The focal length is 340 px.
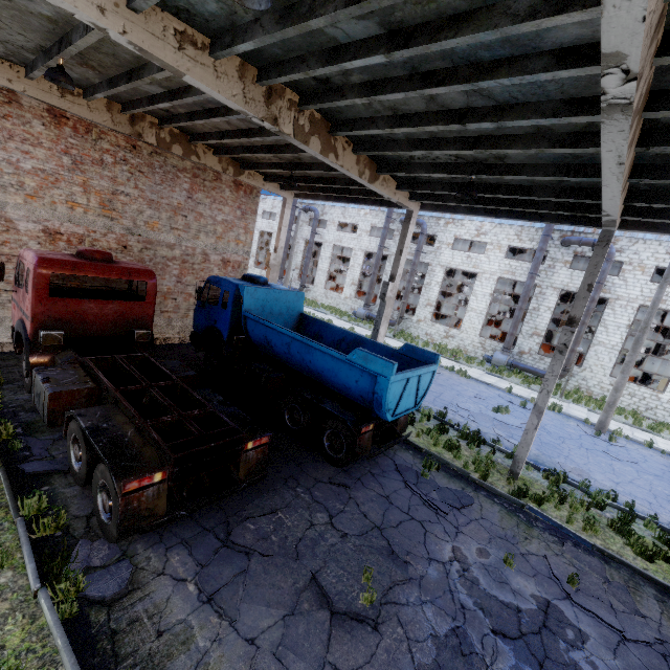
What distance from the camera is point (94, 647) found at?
162 inches

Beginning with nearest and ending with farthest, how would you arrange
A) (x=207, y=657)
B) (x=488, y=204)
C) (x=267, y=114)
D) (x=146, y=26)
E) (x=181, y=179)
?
(x=207, y=657) → (x=146, y=26) → (x=267, y=114) → (x=488, y=204) → (x=181, y=179)

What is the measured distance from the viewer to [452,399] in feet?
53.9

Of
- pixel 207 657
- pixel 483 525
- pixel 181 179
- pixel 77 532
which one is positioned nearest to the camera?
pixel 207 657

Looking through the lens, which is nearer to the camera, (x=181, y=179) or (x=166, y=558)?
(x=166, y=558)

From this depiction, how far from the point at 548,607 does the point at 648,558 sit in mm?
4042

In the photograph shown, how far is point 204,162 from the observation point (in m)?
13.0

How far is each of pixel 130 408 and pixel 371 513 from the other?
17.9 ft

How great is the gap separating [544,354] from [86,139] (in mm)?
31541

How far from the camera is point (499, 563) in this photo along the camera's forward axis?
22.7 feet

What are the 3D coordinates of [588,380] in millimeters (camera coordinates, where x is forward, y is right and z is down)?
(23844, 18069, 3241)

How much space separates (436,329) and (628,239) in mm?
14522

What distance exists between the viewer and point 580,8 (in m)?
3.38

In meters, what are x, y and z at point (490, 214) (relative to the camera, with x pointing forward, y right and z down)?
(11.16, 5.18, -4.03)

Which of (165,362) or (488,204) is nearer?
(165,362)

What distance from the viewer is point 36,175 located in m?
10.2

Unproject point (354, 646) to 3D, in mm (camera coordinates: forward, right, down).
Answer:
(4793, 277, 4456)

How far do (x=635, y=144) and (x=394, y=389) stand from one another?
20.4ft

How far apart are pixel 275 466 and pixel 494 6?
897cm

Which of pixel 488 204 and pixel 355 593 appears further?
pixel 488 204

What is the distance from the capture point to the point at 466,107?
6219 millimetres

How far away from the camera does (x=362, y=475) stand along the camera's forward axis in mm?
8758

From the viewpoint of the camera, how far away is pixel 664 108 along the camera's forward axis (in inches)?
181
